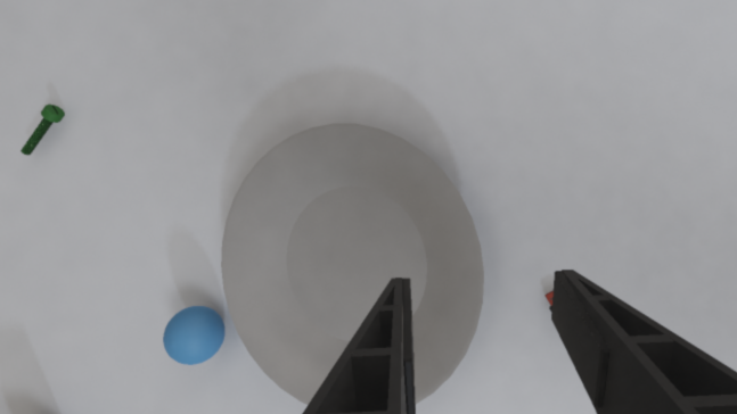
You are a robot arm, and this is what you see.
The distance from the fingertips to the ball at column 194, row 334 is 254 millimeters.
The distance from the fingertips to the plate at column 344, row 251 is 186 millimeters.
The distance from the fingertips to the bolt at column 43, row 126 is 434 millimeters.
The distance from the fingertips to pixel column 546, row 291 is 149 millimeters.
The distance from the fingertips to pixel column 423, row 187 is 147 millimeters.
